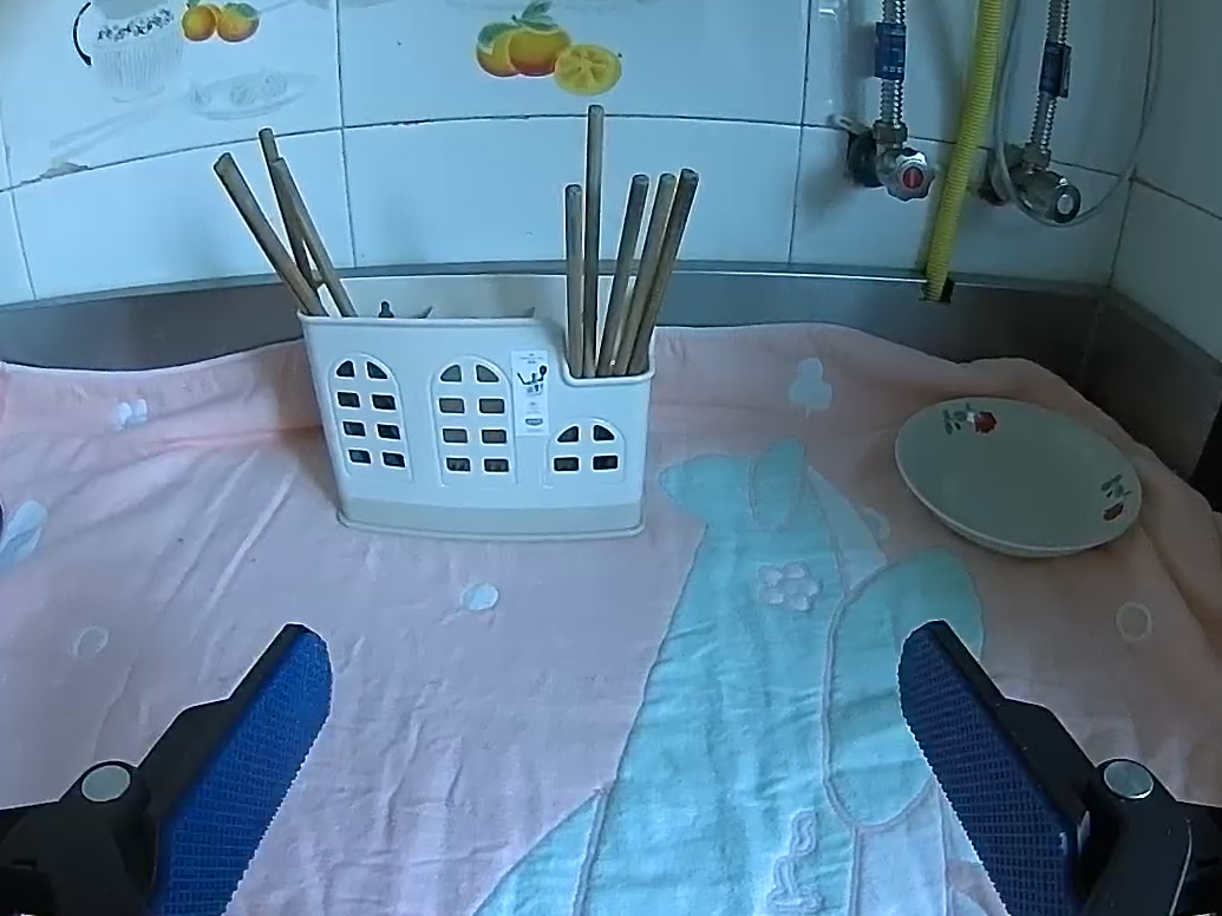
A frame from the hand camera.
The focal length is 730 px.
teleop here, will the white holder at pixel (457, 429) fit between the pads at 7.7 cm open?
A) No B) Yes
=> A)
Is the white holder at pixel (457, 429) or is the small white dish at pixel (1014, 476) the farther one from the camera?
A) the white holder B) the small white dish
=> B)
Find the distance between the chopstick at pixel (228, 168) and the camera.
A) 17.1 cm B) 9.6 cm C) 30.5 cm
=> C)
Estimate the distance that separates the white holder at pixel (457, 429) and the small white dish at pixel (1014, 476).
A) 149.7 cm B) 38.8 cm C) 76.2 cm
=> B)
